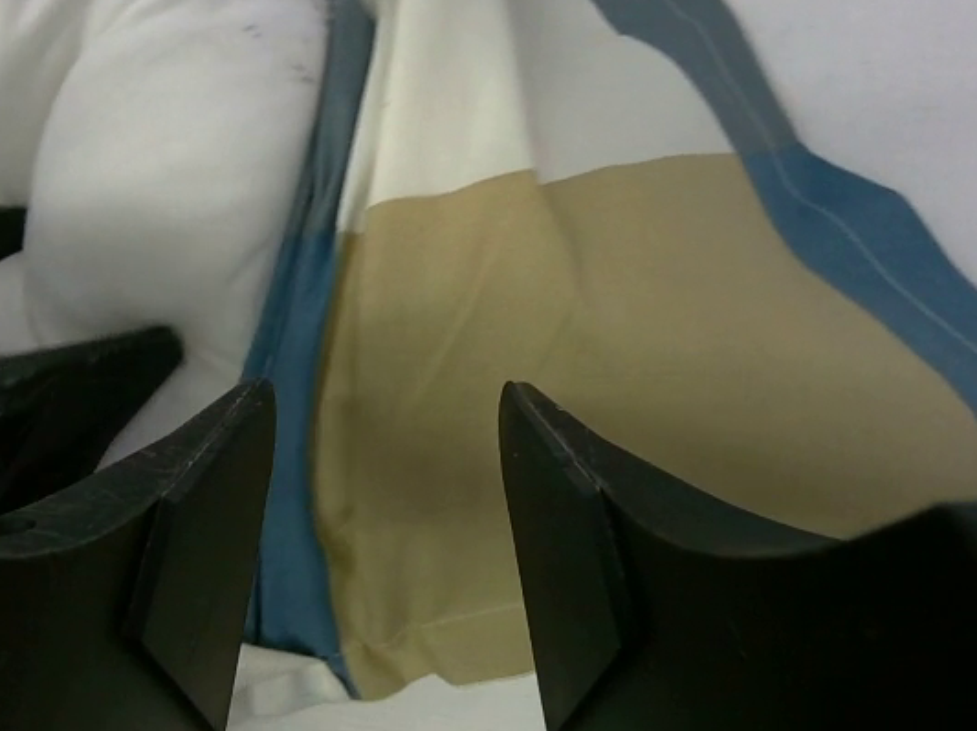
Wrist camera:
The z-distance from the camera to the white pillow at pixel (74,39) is 19 centimetres.
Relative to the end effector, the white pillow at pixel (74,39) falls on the left.
